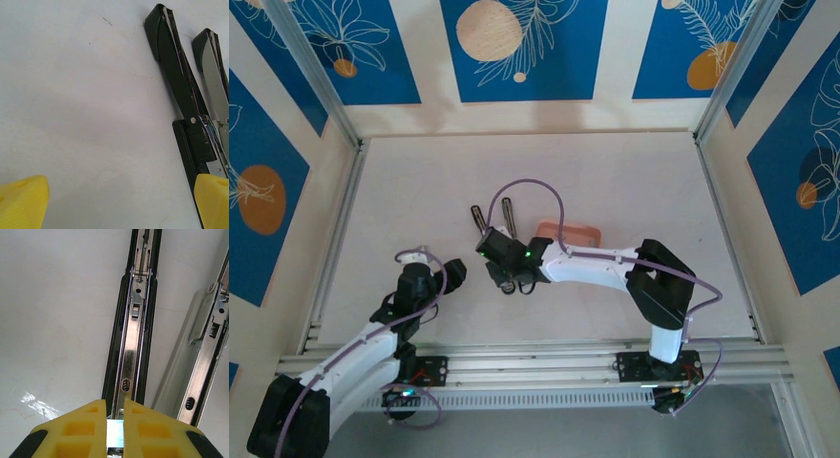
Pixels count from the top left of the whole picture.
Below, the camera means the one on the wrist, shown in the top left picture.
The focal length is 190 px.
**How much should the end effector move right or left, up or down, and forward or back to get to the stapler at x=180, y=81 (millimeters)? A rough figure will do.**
61 right, 19 up and 118 forward

